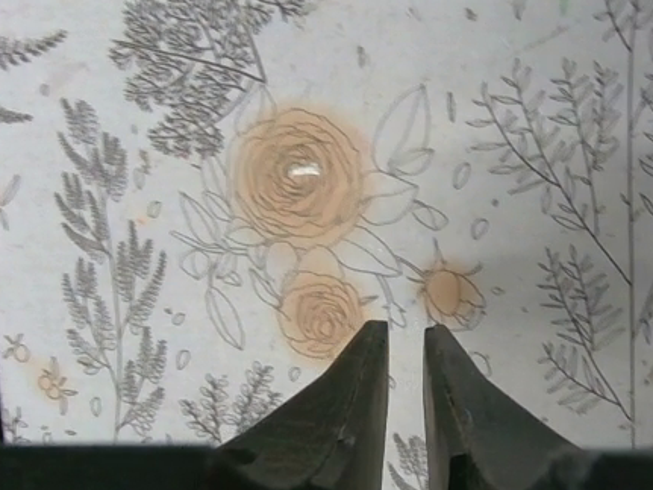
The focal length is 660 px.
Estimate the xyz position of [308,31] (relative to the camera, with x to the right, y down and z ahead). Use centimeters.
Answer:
(-0.5, -5.9, 18.5)

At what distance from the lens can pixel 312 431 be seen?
85mm

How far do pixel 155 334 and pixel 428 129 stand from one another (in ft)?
0.351

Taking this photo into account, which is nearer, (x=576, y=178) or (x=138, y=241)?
(x=576, y=178)

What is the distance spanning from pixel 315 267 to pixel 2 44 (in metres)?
0.117

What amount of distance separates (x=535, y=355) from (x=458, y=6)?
9.9 cm

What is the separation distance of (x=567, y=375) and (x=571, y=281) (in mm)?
28

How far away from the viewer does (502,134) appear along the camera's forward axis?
0.572ft

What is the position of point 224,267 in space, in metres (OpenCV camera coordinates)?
(-0.030, 0.007, 0.204)

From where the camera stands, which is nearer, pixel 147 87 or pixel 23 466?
pixel 23 466

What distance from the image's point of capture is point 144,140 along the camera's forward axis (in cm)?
20.4

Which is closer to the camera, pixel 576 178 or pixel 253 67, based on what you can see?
pixel 576 178

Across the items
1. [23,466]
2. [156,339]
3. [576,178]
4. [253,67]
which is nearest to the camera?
[23,466]

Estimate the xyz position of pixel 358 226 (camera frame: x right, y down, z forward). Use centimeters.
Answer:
(1.0, -0.5, 19.0)

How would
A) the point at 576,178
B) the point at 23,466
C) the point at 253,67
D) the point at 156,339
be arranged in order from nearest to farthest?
the point at 23,466 < the point at 576,178 < the point at 253,67 < the point at 156,339

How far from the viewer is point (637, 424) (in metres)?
0.176

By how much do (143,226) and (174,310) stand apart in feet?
0.090

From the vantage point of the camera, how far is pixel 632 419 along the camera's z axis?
17.6cm

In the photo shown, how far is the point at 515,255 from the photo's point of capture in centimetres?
17.8

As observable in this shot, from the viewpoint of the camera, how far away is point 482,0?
0.170m

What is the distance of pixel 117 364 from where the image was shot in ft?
0.721

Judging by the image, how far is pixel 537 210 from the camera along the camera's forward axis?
175 millimetres

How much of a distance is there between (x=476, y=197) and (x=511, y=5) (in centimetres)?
5.2
